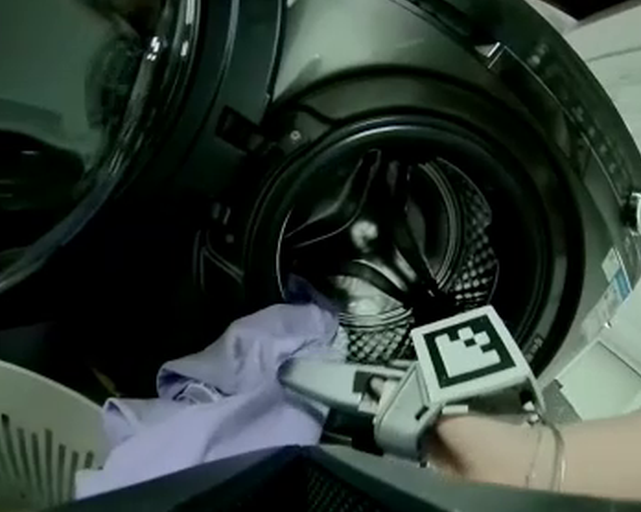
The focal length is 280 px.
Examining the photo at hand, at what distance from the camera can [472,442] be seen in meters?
0.14

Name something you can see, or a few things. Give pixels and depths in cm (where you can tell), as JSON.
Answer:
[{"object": "purple cloth", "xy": [229, 387]}, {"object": "drum", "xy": [385, 231], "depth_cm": 76.1}]

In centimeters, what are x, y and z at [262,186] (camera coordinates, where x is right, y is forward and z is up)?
(-6.4, 30.7, 7.8)

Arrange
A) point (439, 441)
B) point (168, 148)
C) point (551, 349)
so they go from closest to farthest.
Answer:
point (439, 441) → point (168, 148) → point (551, 349)

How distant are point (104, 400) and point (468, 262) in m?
0.84

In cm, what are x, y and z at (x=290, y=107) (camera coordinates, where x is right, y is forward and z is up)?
(-3.0, 28.4, 15.8)

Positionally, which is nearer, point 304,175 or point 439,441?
point 439,441

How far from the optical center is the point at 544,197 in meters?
0.29

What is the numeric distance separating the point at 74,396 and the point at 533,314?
489 mm

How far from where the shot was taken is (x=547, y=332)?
0.32 meters

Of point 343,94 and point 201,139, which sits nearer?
point 201,139

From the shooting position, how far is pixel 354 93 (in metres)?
0.28

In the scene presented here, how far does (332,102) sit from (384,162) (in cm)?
47.2

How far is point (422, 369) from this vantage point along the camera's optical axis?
169 millimetres

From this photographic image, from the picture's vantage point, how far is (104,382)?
0.38 metres

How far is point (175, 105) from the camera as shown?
0.18m

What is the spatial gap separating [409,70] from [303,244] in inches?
21.14

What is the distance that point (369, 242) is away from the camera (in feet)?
2.55
